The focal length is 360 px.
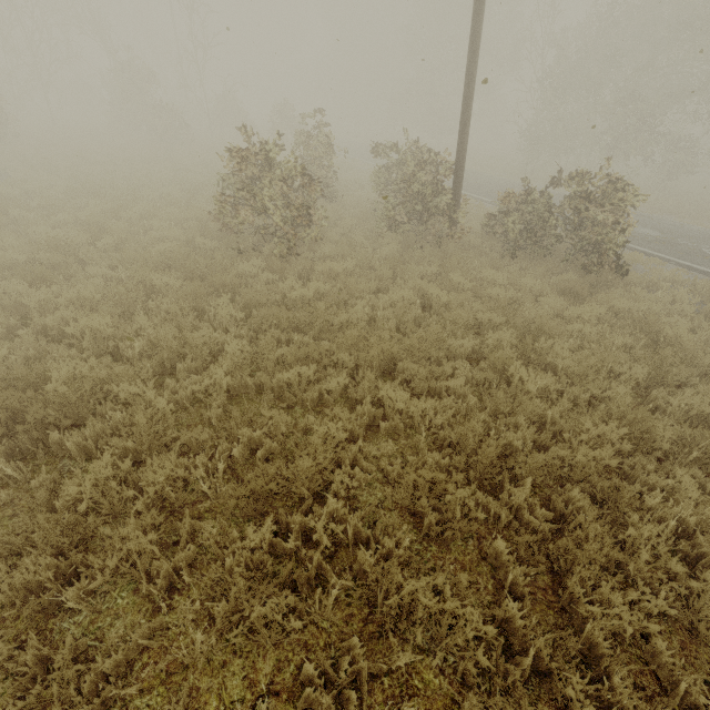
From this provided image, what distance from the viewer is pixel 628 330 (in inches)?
289

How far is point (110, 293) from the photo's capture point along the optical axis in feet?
21.3

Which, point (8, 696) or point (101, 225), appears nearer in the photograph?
point (8, 696)

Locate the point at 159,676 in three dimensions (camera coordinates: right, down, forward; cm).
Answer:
(-152, 249, 275)

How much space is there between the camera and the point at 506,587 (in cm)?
328

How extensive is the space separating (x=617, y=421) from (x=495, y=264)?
608cm

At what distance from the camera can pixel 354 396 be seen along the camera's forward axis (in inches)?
209

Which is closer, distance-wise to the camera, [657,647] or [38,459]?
[657,647]

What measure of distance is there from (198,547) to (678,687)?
4.28m

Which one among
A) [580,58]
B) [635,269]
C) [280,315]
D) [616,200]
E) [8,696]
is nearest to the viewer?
[8,696]

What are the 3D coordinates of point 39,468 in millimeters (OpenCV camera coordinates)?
(-3647, 1314, 4102)

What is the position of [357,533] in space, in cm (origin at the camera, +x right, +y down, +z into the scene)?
(3, 182, 362)

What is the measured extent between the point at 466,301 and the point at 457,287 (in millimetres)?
922

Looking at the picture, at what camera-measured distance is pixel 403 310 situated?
7070 mm

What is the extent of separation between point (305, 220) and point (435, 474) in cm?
778

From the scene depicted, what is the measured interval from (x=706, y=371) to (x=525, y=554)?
239 inches

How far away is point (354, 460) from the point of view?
4.48 metres

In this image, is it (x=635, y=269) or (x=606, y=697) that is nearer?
(x=606, y=697)

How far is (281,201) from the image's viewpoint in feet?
29.7

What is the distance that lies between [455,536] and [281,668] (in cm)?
187

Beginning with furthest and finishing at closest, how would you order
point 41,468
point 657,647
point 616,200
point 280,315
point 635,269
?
point 635,269 → point 616,200 → point 280,315 → point 41,468 → point 657,647
